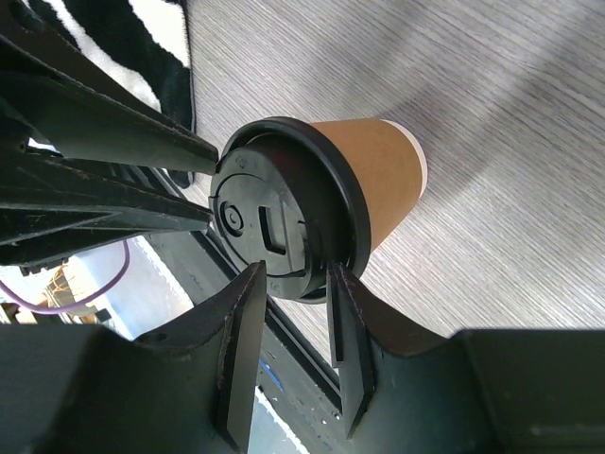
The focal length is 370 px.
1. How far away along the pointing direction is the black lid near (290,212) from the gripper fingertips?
Something like 13 mm.
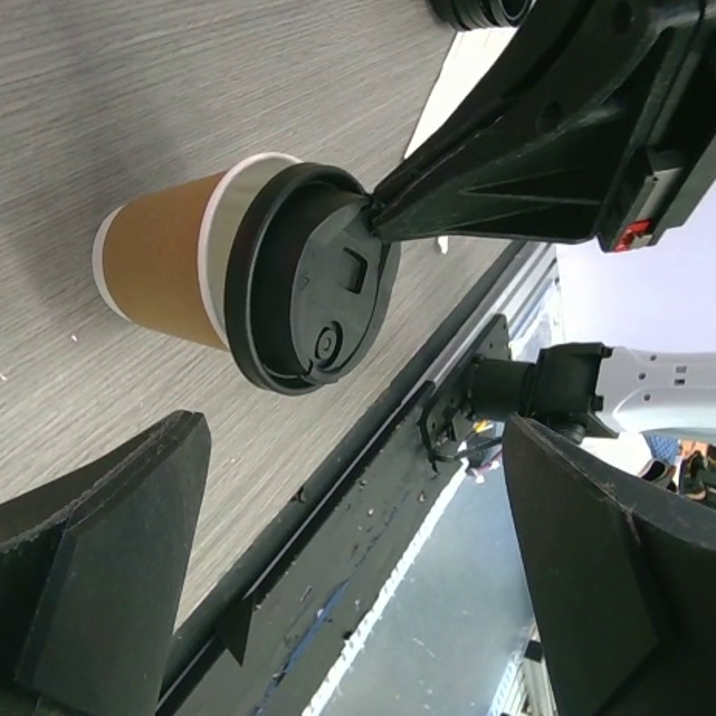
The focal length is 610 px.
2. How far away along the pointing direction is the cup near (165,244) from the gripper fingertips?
Something like 102 mm.
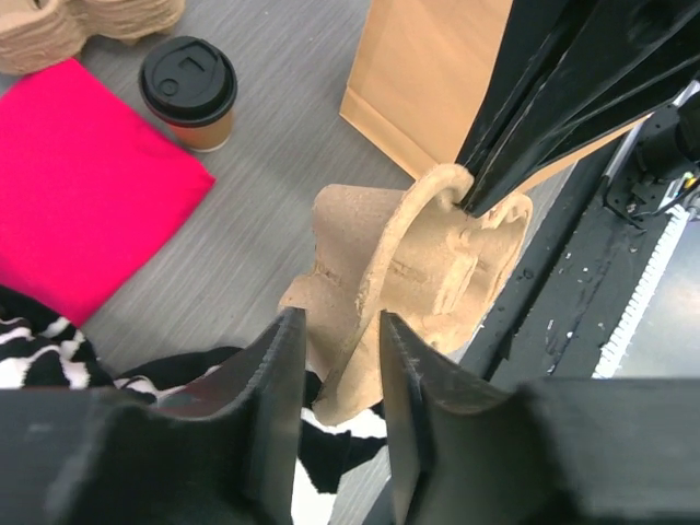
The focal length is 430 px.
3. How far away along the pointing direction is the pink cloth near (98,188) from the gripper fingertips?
Something like 258 mm.
